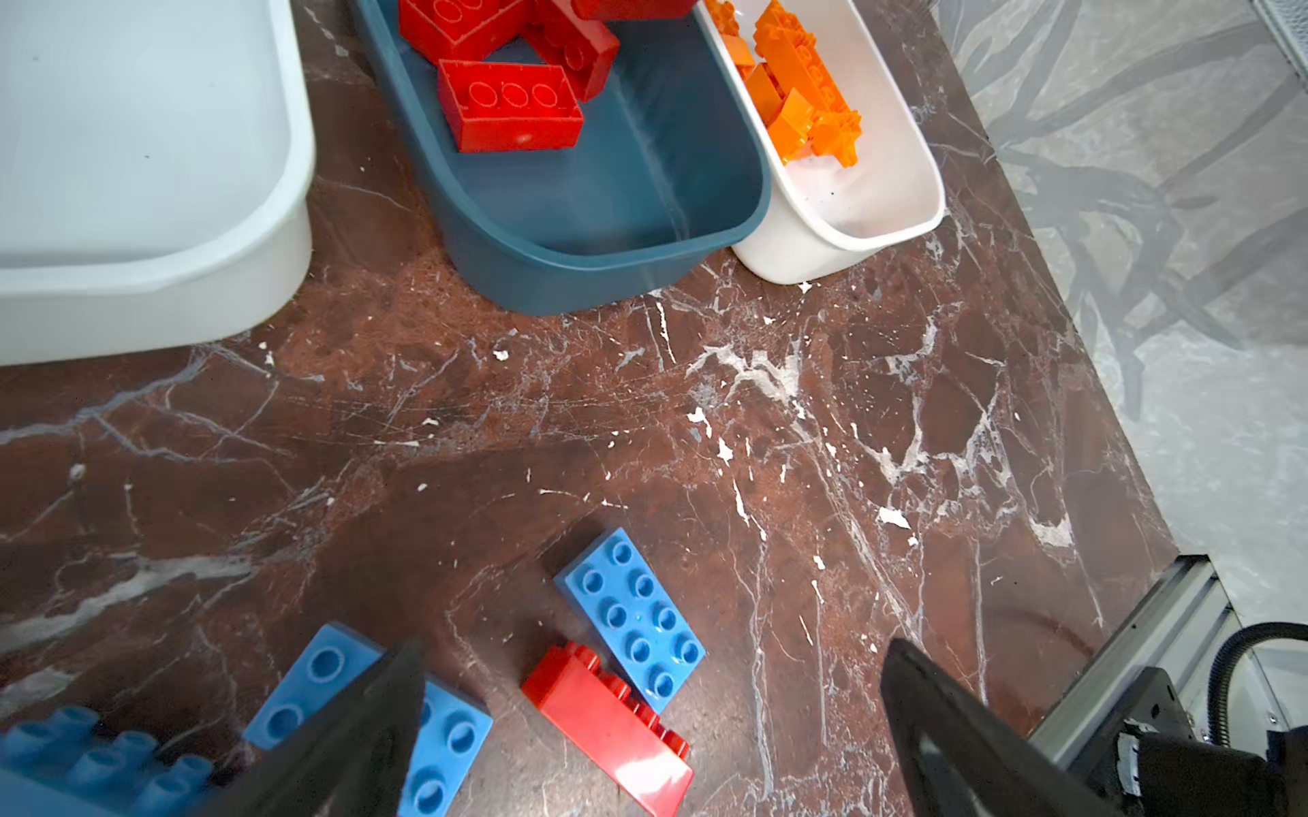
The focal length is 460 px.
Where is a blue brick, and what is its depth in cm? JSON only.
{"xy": [633, 619], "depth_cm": 18.8}
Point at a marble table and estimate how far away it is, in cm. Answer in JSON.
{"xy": [637, 425], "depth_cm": 23.6}
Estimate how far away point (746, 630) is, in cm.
23.1
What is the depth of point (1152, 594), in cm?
42.3
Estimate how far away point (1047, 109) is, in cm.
54.8
